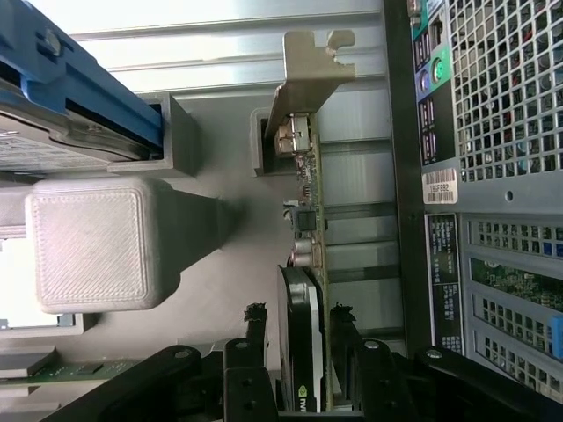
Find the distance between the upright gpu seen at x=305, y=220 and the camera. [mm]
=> around 142 mm
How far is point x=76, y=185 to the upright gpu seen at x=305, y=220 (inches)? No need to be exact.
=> around 3 in
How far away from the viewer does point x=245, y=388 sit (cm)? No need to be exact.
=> around 8 cm
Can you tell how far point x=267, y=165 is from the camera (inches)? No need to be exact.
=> around 8 in
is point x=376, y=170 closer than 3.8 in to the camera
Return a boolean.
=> false
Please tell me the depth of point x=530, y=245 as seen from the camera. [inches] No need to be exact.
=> around 6 in
